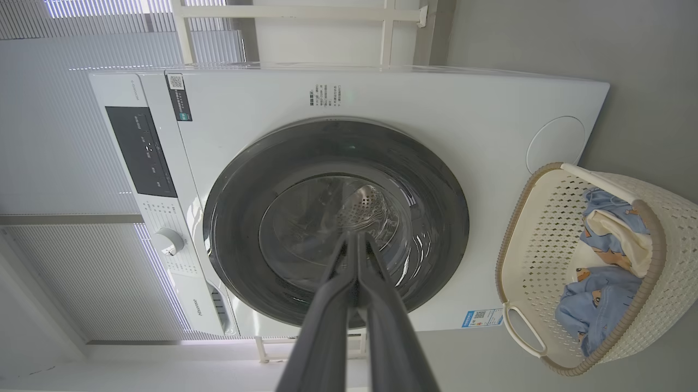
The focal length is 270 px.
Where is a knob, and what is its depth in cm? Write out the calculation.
Location: (168, 241)
Endpoints: (158, 230), (176, 251)
Size in pixels = sqrt((176 - 158)^2 + (251 - 230)^2) = 28 px
True size: about 5.1 cm
Distance from the camera = focal length * true size / size in pixels = 270 * 5.1 / 28 = 49.2 cm
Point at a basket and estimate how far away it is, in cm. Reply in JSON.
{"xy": [541, 238], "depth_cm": 48.3}
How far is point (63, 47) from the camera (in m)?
1.02
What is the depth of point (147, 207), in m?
0.47
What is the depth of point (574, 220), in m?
0.46
